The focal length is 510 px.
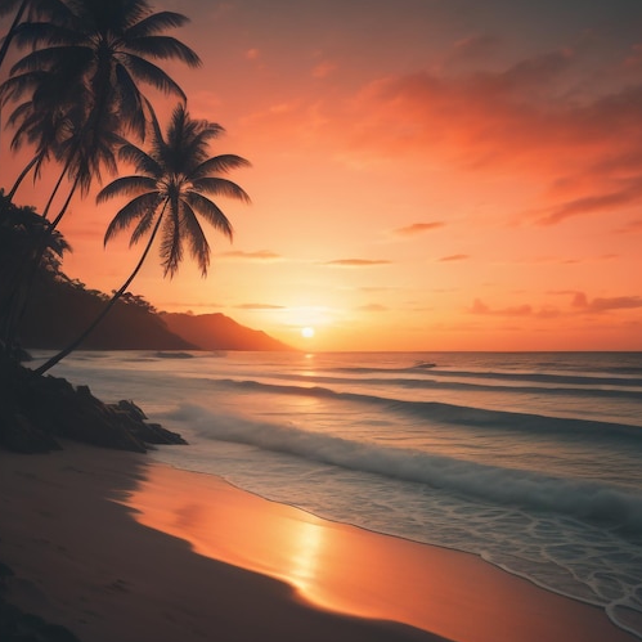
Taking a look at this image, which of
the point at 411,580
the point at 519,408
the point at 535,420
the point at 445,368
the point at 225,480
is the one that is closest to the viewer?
the point at 411,580

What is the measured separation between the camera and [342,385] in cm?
3796

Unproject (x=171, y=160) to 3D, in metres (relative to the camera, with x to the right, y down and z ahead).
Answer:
(-6.04, -6.50, 20.01)

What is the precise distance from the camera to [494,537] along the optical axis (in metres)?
7.93

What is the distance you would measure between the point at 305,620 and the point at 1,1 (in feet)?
67.5

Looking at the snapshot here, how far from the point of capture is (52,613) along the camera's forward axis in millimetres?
3249

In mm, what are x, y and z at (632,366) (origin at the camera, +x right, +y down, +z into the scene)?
(35866, 5146, 60038)

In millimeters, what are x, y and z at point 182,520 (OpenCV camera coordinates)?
(-1981, 2829, 7185)

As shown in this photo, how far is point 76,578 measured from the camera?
396 cm

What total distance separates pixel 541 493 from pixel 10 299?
16976 mm

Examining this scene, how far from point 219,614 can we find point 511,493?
784 cm

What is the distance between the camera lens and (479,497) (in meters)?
10.3

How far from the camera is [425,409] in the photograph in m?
23.1

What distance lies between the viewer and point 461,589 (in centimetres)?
586

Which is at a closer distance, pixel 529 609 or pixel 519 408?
pixel 529 609

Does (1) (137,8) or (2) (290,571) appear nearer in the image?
(2) (290,571)

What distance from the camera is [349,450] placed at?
14.1m

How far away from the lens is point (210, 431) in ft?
58.9

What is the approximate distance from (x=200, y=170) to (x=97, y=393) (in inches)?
573

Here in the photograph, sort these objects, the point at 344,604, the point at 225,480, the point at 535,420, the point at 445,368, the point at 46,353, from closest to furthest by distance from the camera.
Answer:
the point at 344,604 → the point at 225,480 → the point at 535,420 → the point at 445,368 → the point at 46,353

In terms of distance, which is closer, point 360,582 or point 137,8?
point 360,582

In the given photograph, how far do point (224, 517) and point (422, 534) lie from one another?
9.94 feet

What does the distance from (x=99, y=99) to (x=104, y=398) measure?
49.5 feet
